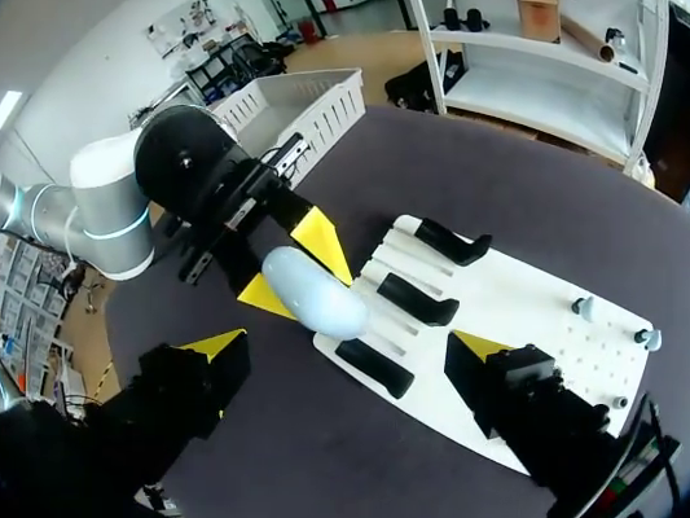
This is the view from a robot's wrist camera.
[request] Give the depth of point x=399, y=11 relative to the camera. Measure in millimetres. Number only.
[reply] 2526
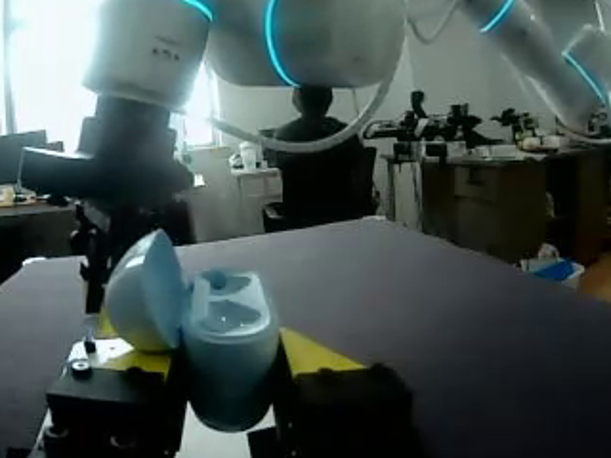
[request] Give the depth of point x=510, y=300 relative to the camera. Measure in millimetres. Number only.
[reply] 374
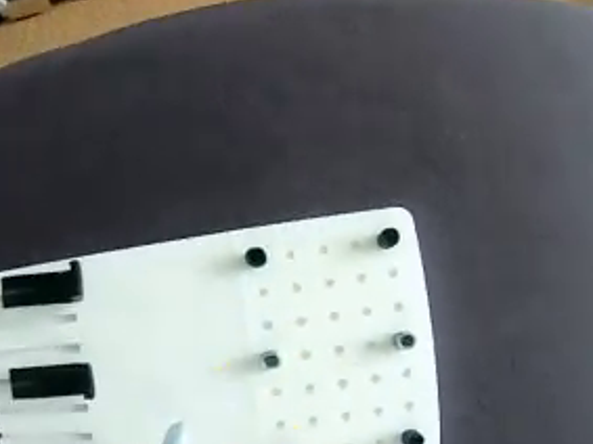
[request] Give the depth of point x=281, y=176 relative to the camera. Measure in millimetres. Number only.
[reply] 283
